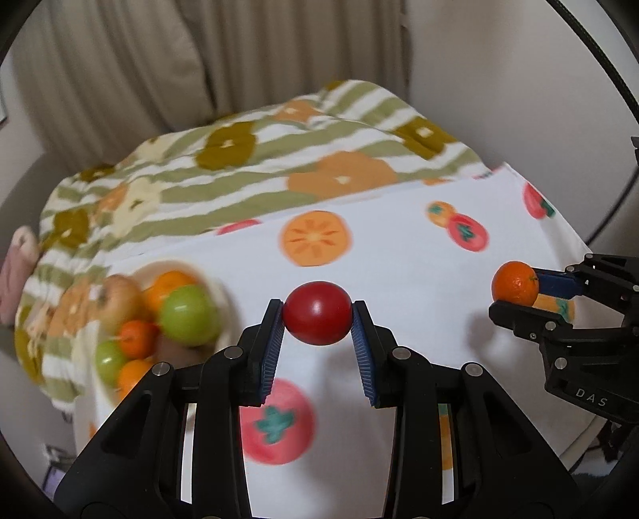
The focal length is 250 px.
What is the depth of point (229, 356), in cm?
7.3
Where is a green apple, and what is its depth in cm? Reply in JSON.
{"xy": [189, 319], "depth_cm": 16.8}
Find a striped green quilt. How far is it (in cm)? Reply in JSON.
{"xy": [349, 137], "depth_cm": 71.1}
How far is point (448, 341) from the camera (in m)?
0.197
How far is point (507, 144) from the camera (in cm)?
64.5
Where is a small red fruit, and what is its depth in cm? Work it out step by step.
Location: (318, 312)
Edge pixels: (282, 313), (352, 313)
Apparent span = 352 − 282 = 70 px
Physical span ≈ 3.2 cm
Depth = focal length × physical span / apparent span = 250 × 3.2 / 70 = 11.4 cm
